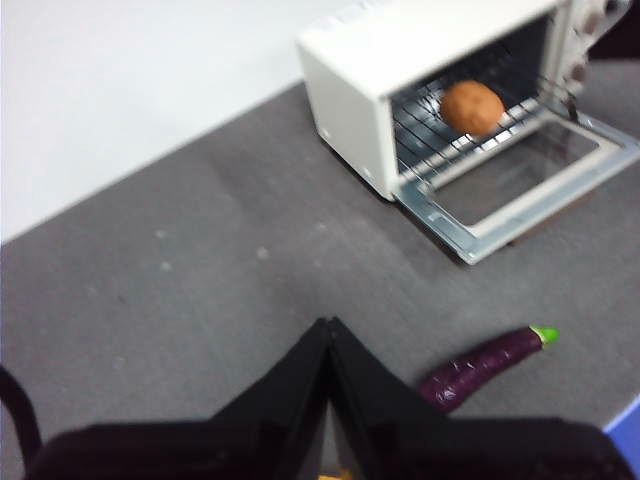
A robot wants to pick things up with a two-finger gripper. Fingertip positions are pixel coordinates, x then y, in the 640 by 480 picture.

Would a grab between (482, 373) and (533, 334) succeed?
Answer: No

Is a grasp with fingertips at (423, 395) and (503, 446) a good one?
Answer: No

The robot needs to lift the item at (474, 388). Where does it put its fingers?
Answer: [[472, 344], [511, 385]]

